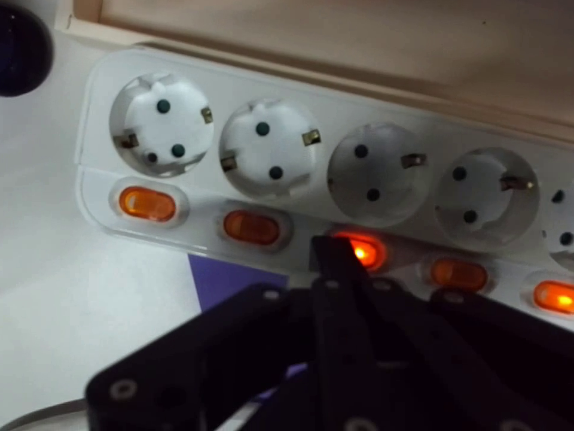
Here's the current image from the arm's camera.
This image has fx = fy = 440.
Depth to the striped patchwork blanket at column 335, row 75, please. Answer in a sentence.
I can't answer that: there isn't a striped patchwork blanket in the photo.

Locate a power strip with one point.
column 311, row 218

